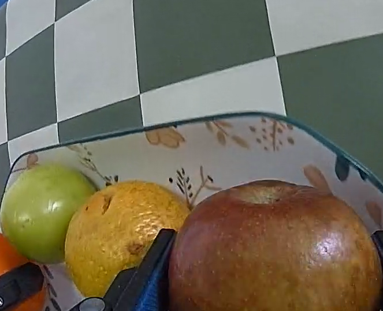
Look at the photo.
By my estimate, the spot at pixel (x=379, y=219) is 11.1 centimetres from the camera.
By my estimate, the red-brown apple seen at (x=274, y=281) is 7.8 centimetres from the camera.
By my estimate, the spot at pixel (x=58, y=78) is 23.6 centimetres from the camera.
By my estimate, the spot at pixel (x=264, y=239) is 8.3 centimetres from the camera.
By my estimate, the spot at pixel (x=262, y=18) is 15.5 centimetres from the camera.
By my estimate, the spot at pixel (x=232, y=10) is 16.3 centimetres from the camera.
The spot at pixel (x=61, y=198) sits 16.8 centimetres from the camera.
